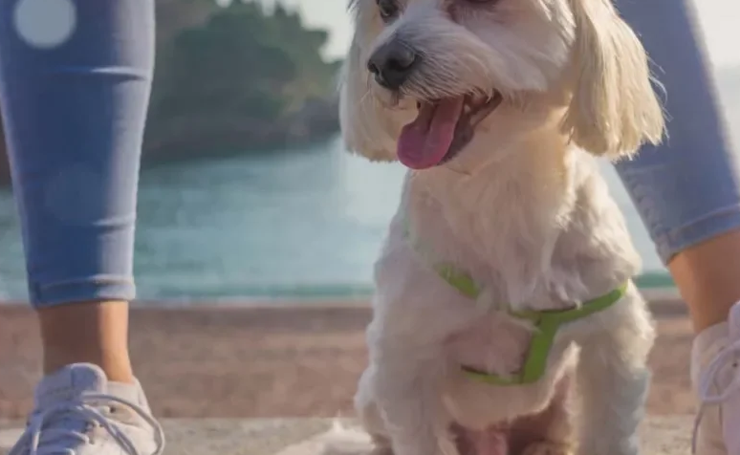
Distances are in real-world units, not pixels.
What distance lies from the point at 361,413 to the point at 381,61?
1.45 ft

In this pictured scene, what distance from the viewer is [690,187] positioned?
987 mm

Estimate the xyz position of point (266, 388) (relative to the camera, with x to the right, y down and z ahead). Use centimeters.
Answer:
(-18, 27, 163)

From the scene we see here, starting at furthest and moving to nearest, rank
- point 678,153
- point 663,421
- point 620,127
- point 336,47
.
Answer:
point 336,47
point 663,421
point 678,153
point 620,127

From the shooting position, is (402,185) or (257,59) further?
(257,59)

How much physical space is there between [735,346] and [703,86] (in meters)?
0.28

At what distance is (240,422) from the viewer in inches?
53.7

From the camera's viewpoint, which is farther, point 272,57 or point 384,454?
point 272,57

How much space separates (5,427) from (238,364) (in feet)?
1.67

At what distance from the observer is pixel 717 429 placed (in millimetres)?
996

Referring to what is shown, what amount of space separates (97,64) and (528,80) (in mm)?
446

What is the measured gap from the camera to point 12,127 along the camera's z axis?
3.24ft

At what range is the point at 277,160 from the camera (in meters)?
2.54

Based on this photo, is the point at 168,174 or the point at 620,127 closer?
the point at 620,127

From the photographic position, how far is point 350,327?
199cm

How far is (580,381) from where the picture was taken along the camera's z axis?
95cm

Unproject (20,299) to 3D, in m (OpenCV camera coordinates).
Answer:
(-0.86, 0.18, 2.37)

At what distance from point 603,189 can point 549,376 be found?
0.64 ft

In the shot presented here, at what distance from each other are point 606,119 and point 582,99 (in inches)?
1.2

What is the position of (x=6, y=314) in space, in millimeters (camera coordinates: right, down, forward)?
(-829, 199, 2203)

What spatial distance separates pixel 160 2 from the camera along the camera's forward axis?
2434mm

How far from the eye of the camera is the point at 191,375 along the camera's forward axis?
173 centimetres

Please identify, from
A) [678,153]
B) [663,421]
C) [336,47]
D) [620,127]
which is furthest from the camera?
[336,47]
